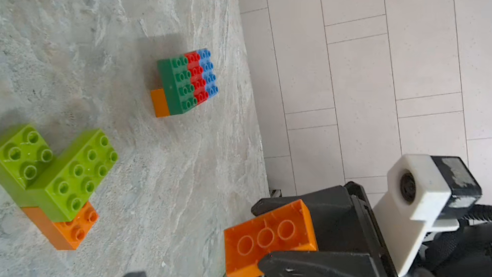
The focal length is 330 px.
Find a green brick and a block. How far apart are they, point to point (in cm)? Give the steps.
Green brick: pixel (64, 186), depth ≈ 23.9 cm
Block: pixel (282, 230), depth ≈ 22.3 cm
Difference in the image plane ≈ 15.8 cm
Depth difference = 23.9 − 22.3 = 1.6 cm
Distance = √(difference in the image plane² + depth difference²) = √(15.8² + 1.6²) = 15.9 cm
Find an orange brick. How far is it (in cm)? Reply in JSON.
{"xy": [64, 234], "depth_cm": 25.4}
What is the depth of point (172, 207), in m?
0.410
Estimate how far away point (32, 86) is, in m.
0.262
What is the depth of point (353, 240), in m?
0.237
